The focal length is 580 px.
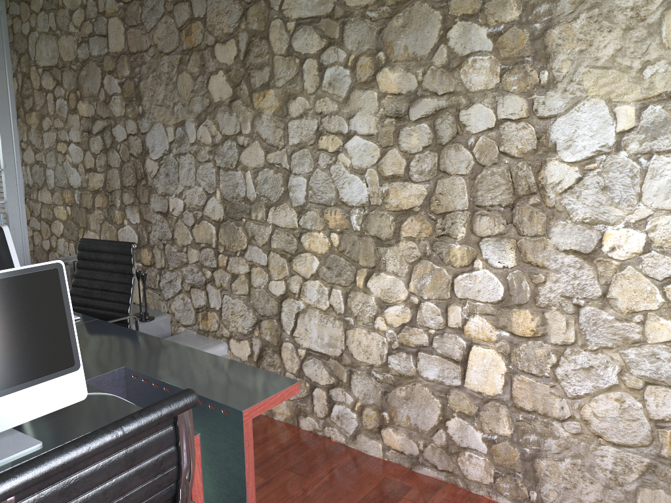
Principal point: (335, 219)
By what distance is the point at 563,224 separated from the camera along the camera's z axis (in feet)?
7.09

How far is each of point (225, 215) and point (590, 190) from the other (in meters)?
1.97

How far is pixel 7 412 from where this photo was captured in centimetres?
154

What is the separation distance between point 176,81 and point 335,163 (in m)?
1.25

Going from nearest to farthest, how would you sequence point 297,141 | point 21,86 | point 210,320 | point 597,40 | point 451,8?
point 597,40 → point 451,8 → point 297,141 → point 210,320 → point 21,86

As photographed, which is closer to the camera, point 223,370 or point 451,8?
point 223,370

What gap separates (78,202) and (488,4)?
327 cm

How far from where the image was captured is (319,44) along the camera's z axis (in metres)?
2.75

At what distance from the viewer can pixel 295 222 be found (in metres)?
2.98

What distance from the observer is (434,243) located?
8.22ft

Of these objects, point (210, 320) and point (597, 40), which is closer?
point (597, 40)

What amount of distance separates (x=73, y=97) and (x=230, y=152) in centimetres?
164

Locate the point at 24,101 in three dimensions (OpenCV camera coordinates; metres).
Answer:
(-2.43, -0.92, 4.54)

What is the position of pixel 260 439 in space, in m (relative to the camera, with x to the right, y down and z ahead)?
(-0.39, 1.15, 3.04)

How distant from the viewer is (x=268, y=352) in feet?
10.6

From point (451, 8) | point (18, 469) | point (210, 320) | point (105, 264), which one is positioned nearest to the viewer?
point (18, 469)

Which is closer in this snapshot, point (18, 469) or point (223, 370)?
point (18, 469)

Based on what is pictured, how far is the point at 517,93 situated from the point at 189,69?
193cm

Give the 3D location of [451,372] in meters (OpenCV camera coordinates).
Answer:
(0.51, 0.67, 2.54)

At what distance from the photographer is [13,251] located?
2475 millimetres

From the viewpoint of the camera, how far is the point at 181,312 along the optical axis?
144 inches

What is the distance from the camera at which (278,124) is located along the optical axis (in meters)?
2.97

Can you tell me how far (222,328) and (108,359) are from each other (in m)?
1.24
